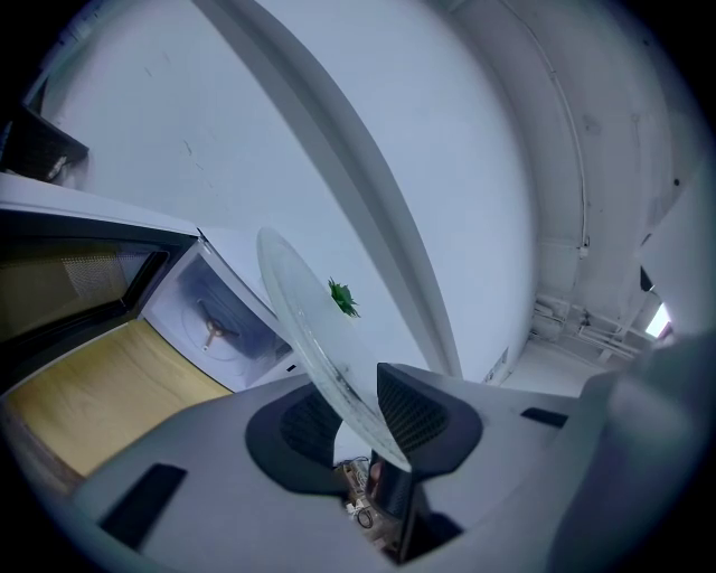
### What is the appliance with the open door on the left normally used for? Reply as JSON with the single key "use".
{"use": "heating food"}

### The open microwave located at (218, 326) and pixel (431, 337): which one is nearer to the camera?
the open microwave located at (218, 326)

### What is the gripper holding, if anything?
A round, clear glass plate

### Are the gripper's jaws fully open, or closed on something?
Closed on something

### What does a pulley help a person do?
A pulley helps a person lift or move a load by changing the direction of the pulling force or reducing the effort needed.

### Which sits further from the lens, pixel (426, 364) or pixel (403, 191)?
pixel (426, 364)

